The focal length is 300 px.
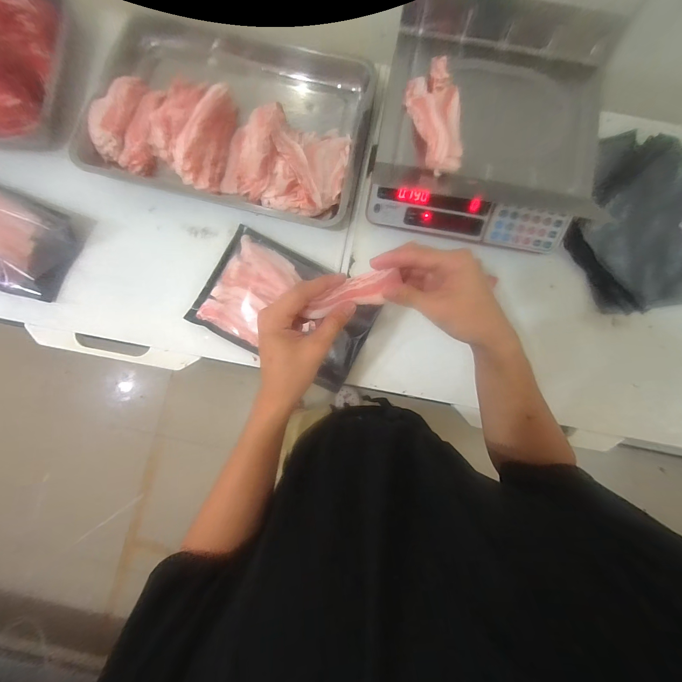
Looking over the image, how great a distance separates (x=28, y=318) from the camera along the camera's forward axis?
0.53m

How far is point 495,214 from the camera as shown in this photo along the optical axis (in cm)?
51.1

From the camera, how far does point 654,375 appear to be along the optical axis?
21.59 inches

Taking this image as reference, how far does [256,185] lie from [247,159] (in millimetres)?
40

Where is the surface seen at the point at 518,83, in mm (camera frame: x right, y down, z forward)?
(273, -395, 466)

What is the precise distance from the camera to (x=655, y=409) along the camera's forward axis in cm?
54.8

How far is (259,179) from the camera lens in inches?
20.59

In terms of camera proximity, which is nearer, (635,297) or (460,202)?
(460,202)

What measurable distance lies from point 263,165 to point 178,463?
1386 mm

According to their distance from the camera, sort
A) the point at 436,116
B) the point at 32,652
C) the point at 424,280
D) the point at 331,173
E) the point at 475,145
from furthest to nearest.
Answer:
1. the point at 32,652
2. the point at 331,173
3. the point at 475,145
4. the point at 436,116
5. the point at 424,280

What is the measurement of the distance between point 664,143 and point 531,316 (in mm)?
426

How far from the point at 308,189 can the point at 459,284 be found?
1.181 ft

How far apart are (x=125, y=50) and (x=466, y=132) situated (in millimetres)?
652

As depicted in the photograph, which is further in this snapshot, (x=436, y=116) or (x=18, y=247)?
(x=18, y=247)

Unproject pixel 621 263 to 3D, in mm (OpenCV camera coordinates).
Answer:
(528, -146, 571)

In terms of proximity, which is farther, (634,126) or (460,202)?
(634,126)

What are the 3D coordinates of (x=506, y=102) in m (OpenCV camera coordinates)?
(0.258, -0.371, 0.472)

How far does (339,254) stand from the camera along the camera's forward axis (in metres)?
0.57

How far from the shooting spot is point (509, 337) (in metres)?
0.32

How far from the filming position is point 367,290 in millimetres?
327

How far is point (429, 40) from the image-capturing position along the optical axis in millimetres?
506

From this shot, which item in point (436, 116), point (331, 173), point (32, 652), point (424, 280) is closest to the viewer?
point (424, 280)

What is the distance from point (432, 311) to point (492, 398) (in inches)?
6.03
